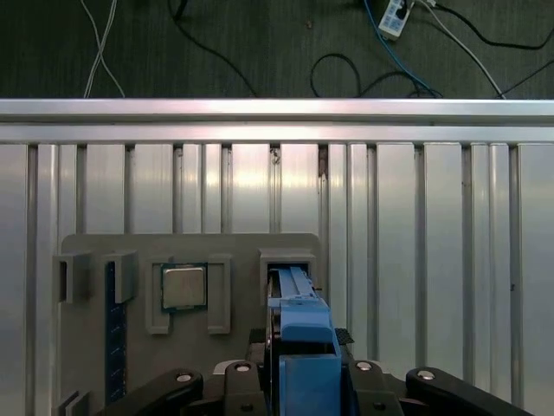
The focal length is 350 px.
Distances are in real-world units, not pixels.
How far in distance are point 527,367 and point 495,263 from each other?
90 millimetres

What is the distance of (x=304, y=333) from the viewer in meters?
0.125

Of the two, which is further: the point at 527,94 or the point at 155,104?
the point at 527,94

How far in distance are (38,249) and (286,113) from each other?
23.4 centimetres

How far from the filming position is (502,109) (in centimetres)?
28.3

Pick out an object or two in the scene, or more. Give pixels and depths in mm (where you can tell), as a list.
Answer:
- small square chip [183, 287]: 263 mm
- disk [292, 294]
- blue bracket [305, 347]: 125 mm

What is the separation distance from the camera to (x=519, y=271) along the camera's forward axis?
28.5cm

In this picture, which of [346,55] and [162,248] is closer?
[162,248]

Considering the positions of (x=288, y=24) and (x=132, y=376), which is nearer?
(x=132, y=376)

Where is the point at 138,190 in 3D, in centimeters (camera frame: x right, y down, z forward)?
(-11.3, -1.8, 28.3)

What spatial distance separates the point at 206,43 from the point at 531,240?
111.5cm

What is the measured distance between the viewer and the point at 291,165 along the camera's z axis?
0.933 feet

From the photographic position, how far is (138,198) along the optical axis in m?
0.283

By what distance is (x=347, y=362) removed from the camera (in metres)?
0.120

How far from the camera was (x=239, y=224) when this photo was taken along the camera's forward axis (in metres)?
0.282

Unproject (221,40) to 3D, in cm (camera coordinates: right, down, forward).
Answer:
(-17.8, -56.7, 113.0)

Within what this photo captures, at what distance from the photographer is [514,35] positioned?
3.801ft

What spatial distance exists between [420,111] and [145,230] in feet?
0.811
